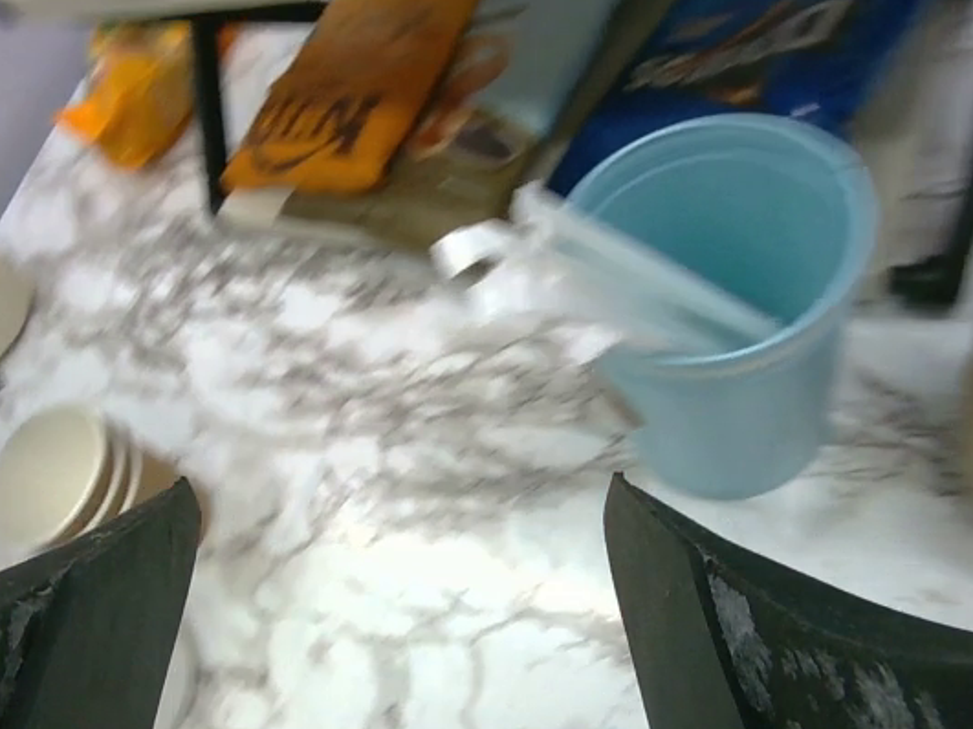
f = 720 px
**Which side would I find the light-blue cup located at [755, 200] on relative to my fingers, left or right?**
From what I can see, right.

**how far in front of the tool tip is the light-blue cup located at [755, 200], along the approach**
About 17.0 cm, forward only.

